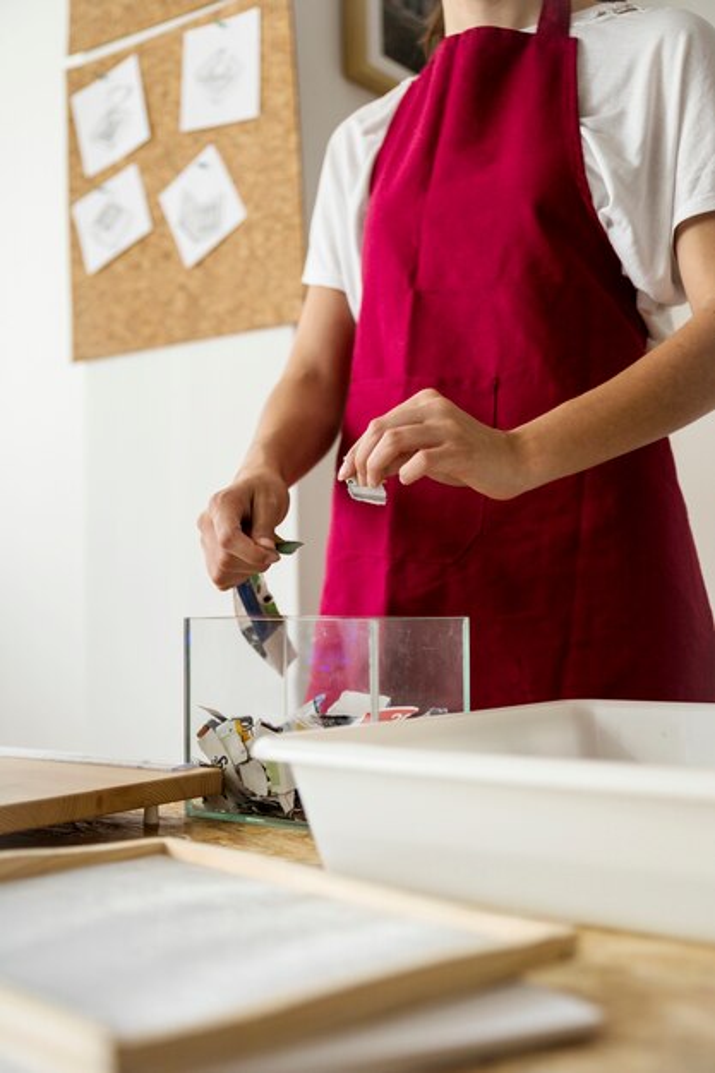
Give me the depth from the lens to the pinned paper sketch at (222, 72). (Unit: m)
~2.448 m.
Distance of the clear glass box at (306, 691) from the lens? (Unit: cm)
~133.1 cm.
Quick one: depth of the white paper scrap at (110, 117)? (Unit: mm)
~2635 mm.
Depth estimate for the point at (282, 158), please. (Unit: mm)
~2364 mm.
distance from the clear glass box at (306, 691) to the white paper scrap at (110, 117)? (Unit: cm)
~152.4 cm.
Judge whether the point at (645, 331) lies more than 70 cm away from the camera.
Yes.
